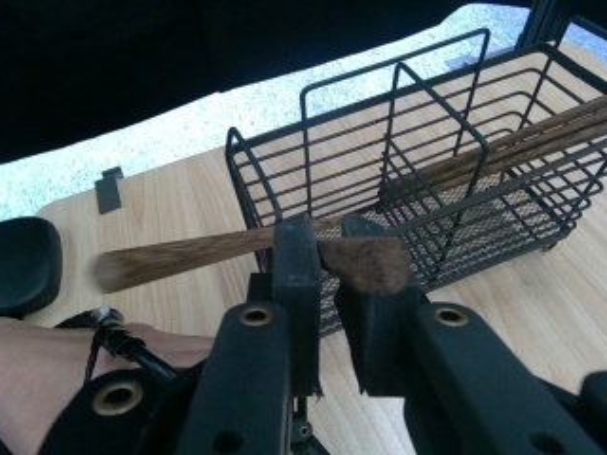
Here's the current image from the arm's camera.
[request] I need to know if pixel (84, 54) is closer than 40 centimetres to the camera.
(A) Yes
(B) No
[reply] B
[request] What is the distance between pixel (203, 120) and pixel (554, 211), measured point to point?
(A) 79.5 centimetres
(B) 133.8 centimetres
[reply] B
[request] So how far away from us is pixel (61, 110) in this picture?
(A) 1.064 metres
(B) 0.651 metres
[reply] A
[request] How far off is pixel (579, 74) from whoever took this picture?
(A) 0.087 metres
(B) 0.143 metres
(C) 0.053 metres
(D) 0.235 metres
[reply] D
